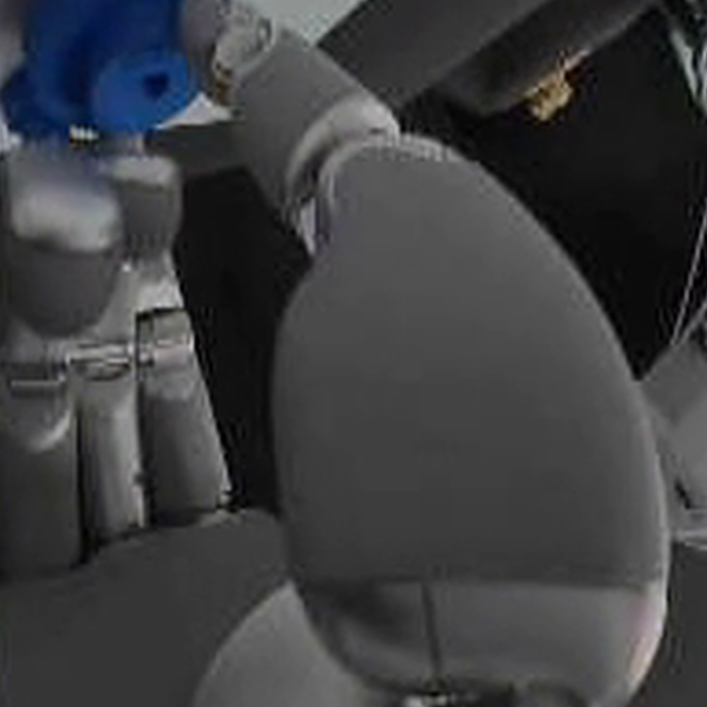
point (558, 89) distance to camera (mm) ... 1610
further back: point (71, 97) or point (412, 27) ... point (412, 27)
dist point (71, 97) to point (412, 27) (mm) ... 288
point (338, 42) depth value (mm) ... 270
